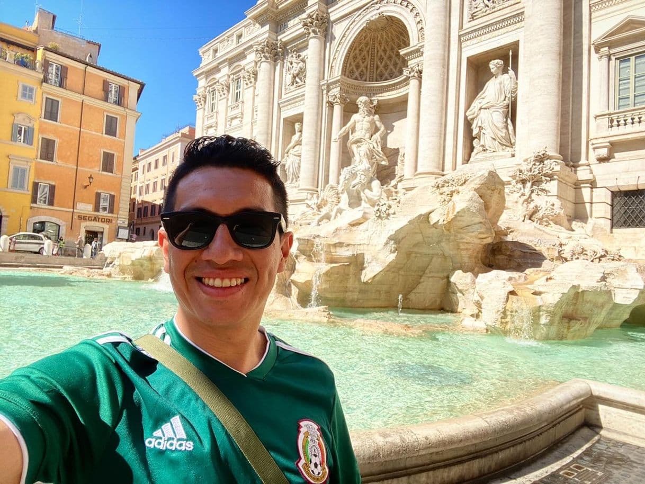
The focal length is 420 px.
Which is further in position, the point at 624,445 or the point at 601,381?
the point at 601,381

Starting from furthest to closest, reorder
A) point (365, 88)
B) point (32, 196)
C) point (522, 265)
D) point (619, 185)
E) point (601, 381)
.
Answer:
1. point (32, 196)
2. point (365, 88)
3. point (619, 185)
4. point (522, 265)
5. point (601, 381)

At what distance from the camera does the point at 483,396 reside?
10.8ft

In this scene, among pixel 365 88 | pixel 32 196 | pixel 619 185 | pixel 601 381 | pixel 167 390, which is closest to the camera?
pixel 167 390

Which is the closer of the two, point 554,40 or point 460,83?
point 554,40

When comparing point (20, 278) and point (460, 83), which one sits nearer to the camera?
point (20, 278)

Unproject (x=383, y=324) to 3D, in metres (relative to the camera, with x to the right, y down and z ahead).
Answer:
(0.86, 1.16, 5.95)

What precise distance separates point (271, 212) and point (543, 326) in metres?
5.80

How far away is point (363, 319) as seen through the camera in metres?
6.73

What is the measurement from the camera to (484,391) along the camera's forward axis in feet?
11.3

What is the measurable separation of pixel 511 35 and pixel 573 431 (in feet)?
43.2

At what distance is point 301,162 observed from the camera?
18938mm

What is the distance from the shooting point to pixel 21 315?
207 inches

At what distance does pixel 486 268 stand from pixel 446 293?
0.94 meters

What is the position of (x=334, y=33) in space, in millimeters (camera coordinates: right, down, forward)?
(543, -9123, 18391)

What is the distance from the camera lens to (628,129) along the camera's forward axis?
10.9 metres

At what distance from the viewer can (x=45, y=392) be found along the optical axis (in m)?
0.63

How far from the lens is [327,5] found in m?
18.8

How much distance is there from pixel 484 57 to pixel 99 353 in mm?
15598

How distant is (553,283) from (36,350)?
20.4 ft

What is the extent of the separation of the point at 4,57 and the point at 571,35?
2628 centimetres

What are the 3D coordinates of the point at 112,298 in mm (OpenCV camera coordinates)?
(-3719, 1006, 7441)

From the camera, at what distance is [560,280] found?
6098 millimetres
